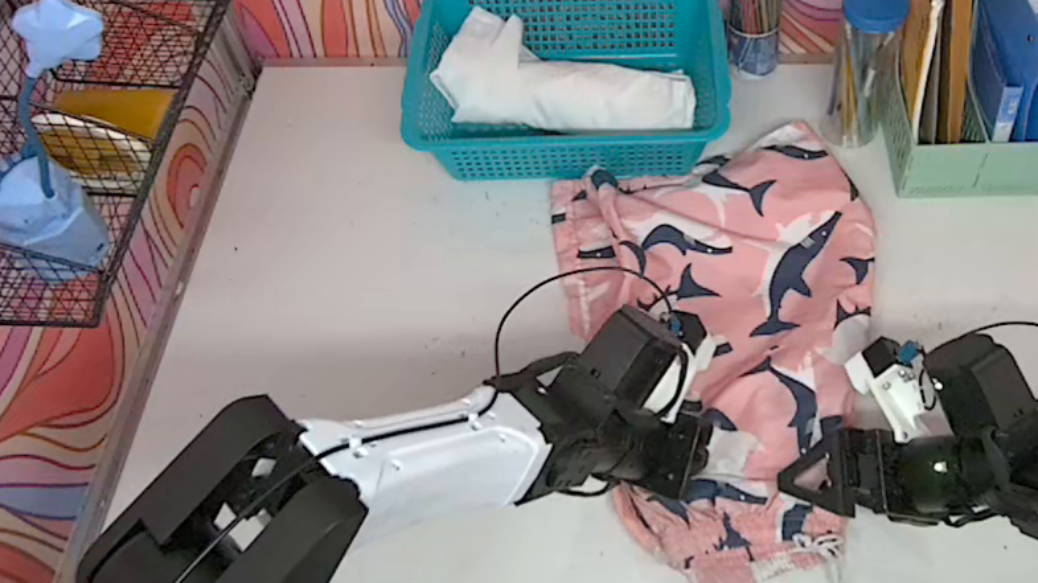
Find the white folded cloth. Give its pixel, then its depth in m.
(487, 74), 1.117 m
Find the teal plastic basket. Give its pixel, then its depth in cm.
(508, 77), 112.1 cm
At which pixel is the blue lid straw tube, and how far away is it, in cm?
(876, 17), 98.0 cm
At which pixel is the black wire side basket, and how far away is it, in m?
(36, 128), 0.715 m
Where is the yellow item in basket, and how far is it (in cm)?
(107, 138), 71.9 cm
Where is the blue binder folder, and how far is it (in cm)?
(1025, 45), 97.0 cm
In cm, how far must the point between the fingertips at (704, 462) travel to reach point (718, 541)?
8.0
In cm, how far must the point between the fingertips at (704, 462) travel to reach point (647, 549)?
9.0
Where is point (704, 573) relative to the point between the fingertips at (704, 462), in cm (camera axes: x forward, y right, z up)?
-5.4, -0.2, -7.7
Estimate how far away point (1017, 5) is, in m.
0.983
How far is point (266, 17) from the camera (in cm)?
120.6
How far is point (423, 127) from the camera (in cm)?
105.9
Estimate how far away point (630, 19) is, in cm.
120.7
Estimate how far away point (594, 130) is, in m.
1.104
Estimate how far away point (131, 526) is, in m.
0.463
